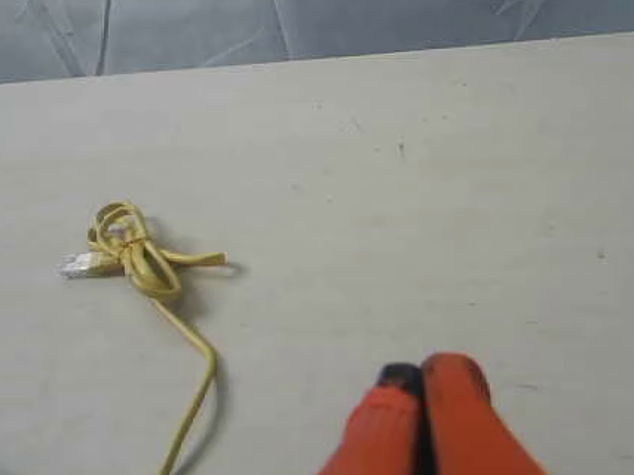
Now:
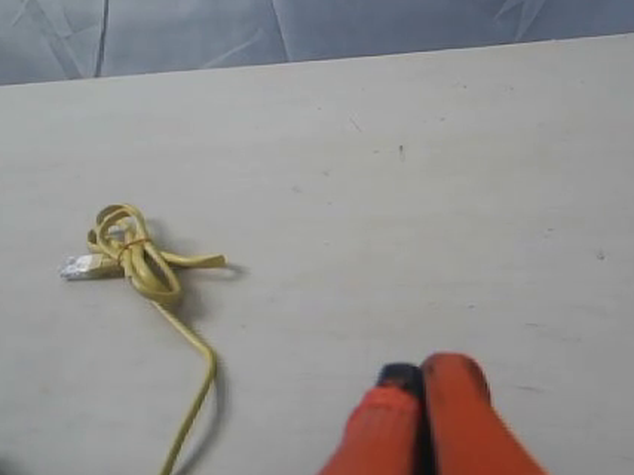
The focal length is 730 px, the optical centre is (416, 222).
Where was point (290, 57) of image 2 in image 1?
[291, 54]
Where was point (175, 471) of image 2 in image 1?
[176, 469]
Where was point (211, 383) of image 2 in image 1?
[212, 382]
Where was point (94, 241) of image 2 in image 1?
[94, 239]
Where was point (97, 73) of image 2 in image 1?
[99, 71]
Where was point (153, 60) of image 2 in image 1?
[154, 57]
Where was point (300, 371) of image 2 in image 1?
[301, 370]
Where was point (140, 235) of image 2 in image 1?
[140, 233]
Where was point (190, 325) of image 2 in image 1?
[191, 324]
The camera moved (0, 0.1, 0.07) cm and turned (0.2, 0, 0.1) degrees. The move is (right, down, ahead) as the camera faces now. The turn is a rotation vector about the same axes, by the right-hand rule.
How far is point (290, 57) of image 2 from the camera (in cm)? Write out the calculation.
In image 1: (291, 54)
Lens distortion: small
Corrected for the turn = (291, 54) rotated by (-0.2, 0, -0.1) degrees = (291, 57)
Shift in x = 291 - 290 = 1 px, too small to triangulate
Estimated depth ≈ 80.3 cm
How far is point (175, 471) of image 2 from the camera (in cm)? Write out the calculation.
In image 1: (176, 469)
Lens distortion: small
Corrected for the turn = (176, 469) rotated by (-0.2, 0, -0.1) degrees = (176, 472)
Shift in x = 176 - 175 = 1 px, too small to triangulate
Estimated depth ≈ 31.6 cm
